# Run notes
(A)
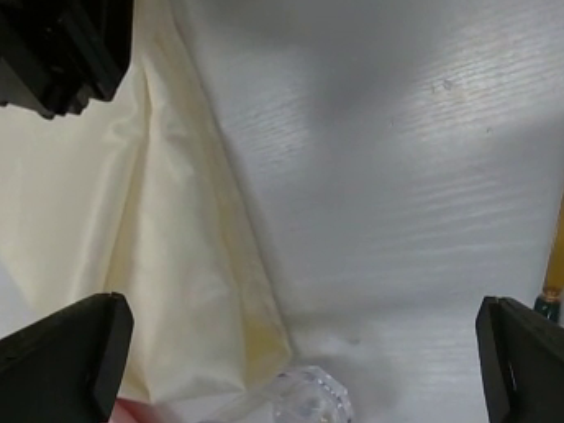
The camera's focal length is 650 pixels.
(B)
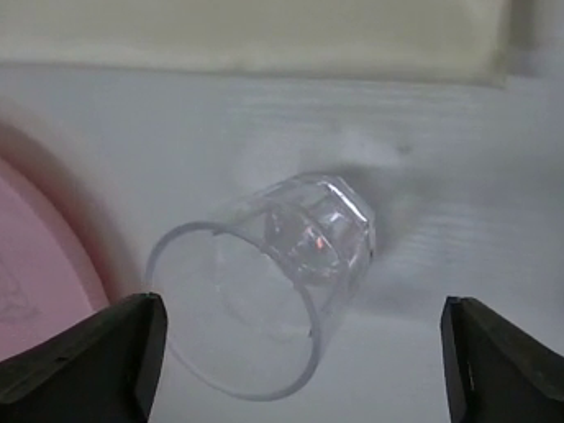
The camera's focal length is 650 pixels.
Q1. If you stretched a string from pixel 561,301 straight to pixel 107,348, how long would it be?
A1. About 16.5 cm

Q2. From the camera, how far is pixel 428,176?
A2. About 22.8 cm

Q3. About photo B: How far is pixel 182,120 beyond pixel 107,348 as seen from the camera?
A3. About 14.8 cm

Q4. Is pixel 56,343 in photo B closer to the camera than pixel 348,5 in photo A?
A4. Yep

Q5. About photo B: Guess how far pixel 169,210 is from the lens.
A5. About 29.4 cm

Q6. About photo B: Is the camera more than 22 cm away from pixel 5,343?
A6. Yep

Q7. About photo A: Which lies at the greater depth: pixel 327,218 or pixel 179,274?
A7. Pixel 179,274

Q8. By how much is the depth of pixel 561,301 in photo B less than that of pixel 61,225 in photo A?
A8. 17.4 cm

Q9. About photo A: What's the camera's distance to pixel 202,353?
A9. About 32.7 cm

